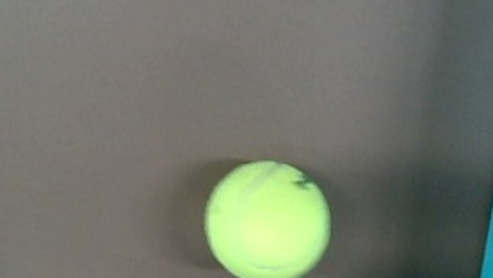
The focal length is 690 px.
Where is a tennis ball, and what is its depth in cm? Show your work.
Pixel: (266, 212)
Edge pixels: (205, 222), (330, 222)
Size in the image = 330 − 205 = 125 px
Physical size ≈ 6.6 cm
Distance from the camera = focal length × physical size ÷ size in the image = 690 × 6.6 ÷ 125 = 36.4 cm
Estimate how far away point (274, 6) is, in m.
0.399
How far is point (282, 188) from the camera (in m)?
0.358
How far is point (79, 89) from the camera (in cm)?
39.6
